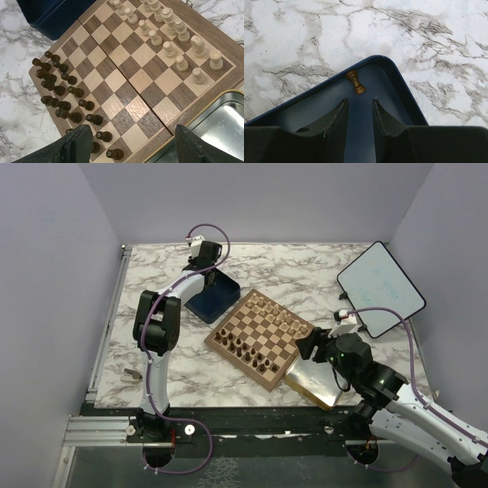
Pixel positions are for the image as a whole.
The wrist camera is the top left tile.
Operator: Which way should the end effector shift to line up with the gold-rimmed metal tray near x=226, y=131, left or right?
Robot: Right.
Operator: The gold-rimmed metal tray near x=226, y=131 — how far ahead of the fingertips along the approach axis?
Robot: About 7.0 centimeters.
